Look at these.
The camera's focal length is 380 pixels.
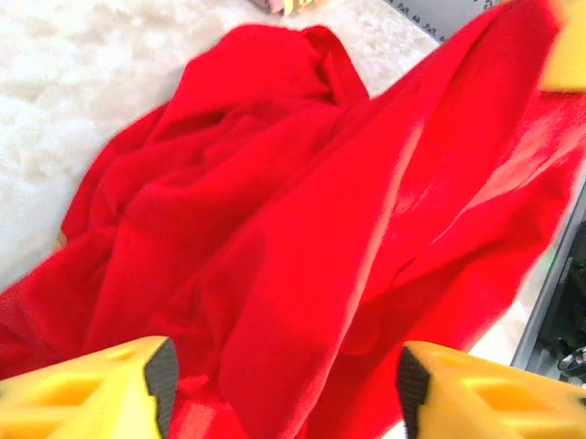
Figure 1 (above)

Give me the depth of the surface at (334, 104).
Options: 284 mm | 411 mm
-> 411 mm
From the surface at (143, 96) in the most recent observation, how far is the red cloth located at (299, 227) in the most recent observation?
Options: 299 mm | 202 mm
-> 299 mm
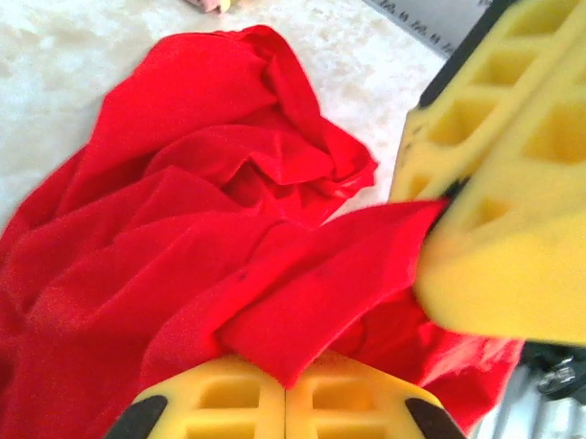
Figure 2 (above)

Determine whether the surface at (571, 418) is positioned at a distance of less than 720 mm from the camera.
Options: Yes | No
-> Yes
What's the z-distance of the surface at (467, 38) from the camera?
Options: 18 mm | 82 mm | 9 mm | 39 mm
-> 82 mm
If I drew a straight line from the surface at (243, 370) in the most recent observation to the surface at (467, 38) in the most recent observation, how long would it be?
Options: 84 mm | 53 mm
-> 84 mm
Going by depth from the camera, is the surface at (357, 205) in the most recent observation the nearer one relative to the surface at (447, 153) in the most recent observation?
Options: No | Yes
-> No
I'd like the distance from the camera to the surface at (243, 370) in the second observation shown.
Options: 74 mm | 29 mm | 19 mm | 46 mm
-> 74 mm
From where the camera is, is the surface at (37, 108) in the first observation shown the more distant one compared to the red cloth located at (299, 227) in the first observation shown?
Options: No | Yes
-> Yes
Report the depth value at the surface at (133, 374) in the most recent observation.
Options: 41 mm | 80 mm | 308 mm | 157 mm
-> 157 mm
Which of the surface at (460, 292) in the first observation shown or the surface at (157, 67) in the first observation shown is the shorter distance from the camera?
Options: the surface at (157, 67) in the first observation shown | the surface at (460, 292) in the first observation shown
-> the surface at (460, 292) in the first observation shown
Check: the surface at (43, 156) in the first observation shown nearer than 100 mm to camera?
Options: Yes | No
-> No
